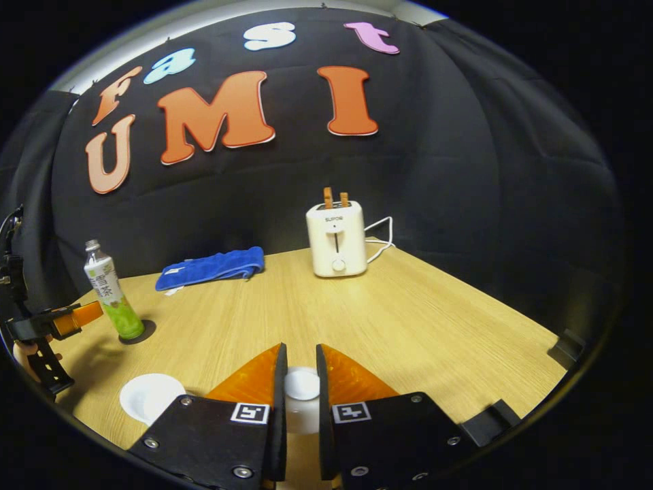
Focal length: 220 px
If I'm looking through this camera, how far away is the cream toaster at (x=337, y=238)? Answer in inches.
18.4 in
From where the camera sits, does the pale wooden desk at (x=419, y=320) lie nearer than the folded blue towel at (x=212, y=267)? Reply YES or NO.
YES
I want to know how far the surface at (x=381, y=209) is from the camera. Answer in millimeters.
735 mm
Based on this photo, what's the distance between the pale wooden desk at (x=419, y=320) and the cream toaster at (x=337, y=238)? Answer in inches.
10.2 in
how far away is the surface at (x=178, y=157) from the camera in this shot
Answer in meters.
0.507 m
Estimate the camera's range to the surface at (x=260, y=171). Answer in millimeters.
595 mm
